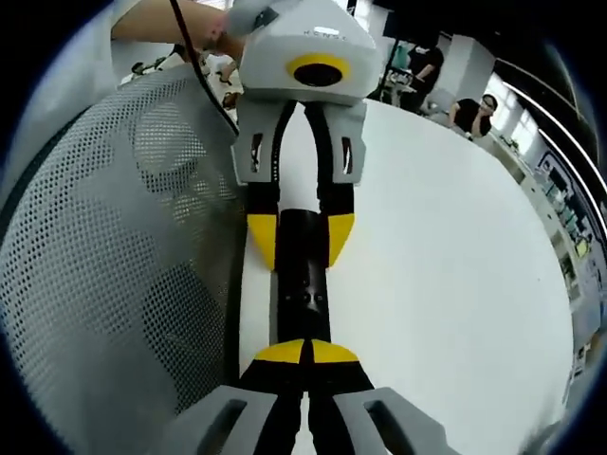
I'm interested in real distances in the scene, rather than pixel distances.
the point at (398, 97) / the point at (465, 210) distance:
2039 mm
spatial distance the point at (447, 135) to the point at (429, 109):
1707 mm
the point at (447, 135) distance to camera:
507 mm
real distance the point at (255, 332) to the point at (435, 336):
166 mm
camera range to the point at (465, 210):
261 mm
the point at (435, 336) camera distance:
147 mm
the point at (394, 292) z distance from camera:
169 mm
